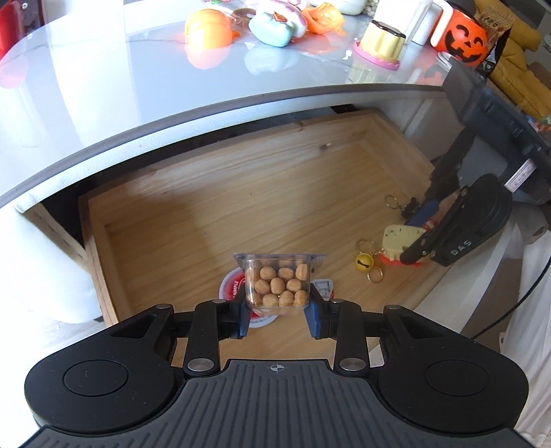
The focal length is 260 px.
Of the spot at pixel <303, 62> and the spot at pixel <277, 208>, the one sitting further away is the spot at pixel <277, 208>.
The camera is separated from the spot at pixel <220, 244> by 0.272 metres.
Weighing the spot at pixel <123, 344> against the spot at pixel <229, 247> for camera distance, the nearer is the spot at pixel <123, 344>.
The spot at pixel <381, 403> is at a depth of 0.043 metres.
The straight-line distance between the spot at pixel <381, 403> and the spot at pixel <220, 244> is 0.244 metres.
